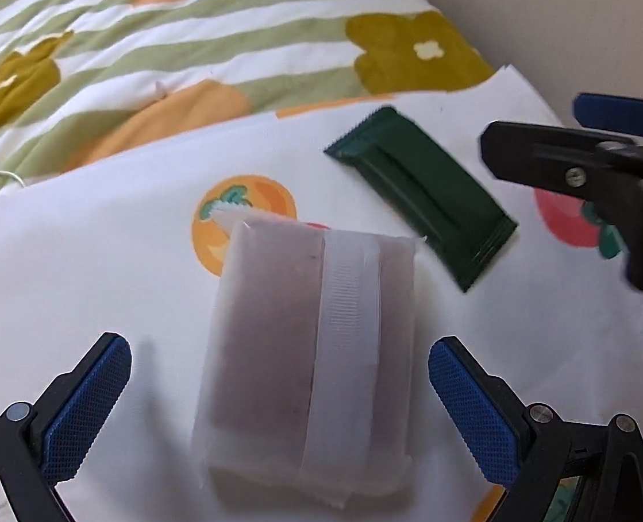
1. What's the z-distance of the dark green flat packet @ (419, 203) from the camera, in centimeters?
14.5
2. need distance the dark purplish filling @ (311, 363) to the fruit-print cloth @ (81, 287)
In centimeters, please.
9.3
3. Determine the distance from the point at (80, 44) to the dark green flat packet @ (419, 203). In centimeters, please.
61.3
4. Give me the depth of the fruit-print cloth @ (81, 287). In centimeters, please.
11.4
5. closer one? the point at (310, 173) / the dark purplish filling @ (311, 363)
dark purplish filling @ (311, 363)
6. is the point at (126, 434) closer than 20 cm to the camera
yep
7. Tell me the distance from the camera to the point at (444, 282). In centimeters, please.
14.0
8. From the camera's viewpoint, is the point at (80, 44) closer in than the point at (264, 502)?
nope
